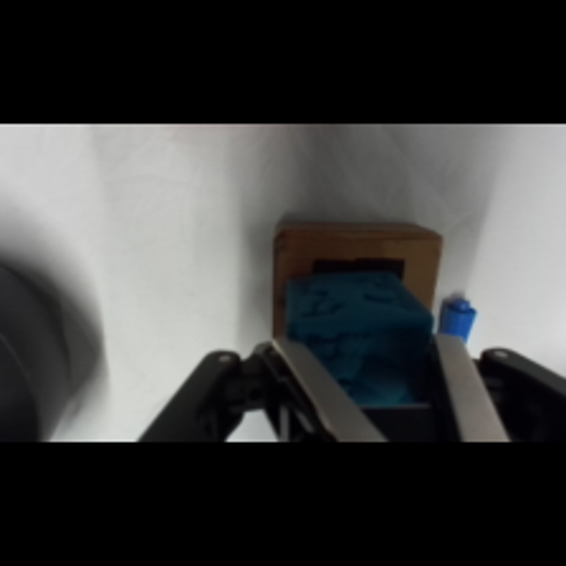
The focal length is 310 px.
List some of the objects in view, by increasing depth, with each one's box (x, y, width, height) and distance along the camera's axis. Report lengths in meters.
- brown wooden box: [273, 222, 169, 114]; 0.152 m
- black round object: [0, 268, 68, 174]; 0.158 m
- blue marker: [440, 298, 38, 46]; 0.194 m

